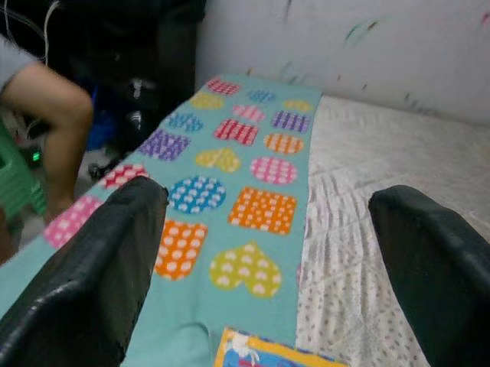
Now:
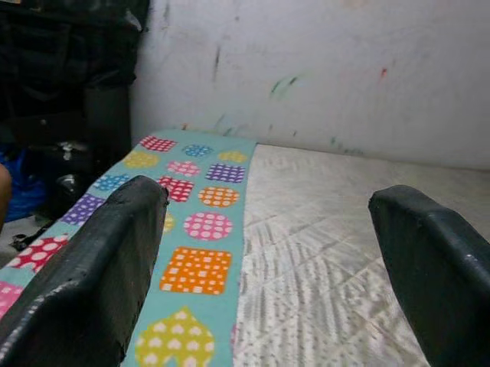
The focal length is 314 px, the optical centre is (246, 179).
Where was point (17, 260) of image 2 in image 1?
[104, 181]
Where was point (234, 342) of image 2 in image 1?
[300, 278]
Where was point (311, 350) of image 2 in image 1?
[374, 297]
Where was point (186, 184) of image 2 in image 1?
[251, 128]
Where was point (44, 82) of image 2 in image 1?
[120, 15]
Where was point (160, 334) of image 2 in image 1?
[231, 261]
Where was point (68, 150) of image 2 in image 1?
[138, 87]
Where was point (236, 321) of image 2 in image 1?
[301, 260]
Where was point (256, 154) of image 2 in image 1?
[322, 106]
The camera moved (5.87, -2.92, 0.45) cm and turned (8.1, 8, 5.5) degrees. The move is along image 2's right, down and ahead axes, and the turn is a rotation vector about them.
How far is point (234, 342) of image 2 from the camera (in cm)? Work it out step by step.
Same point in image 1: (300, 278)
Lens distortion: small
Without the rotation = (300, 278) rotated by (-8.1, -8, -5.5) degrees = (269, 323)
Shift in x = 269 - 234 = 35 px
Pixels from centre = 269 - 246 = 23 px
Depth = (focal length * move right - pixels from centre * move ahead) / shift = (314 * 5.87 - 23 * 0.45) / 35 = (1843.18 - 10.35) / 35 = 1832.83 / 35 = 52.4 cm
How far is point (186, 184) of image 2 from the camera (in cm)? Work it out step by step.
Same point in image 1: (251, 128)
Lens distortion: small
Without the rotation = (251, 128) rotated by (-8.1, -8, -5.5) degrees = (204, 174)
Shift in x = 204 - 186 = 18 px
Pixels from centre = 204 - 246 = -42 px
Depth = (focal length * move right - pixels from centre * move ahead) / shift = (314 * 5.87 - (-42) * 0.45) / 18 = (1843.18 - (-18.9)) / 18 = 1862.08 / 18 = 103.4 cm
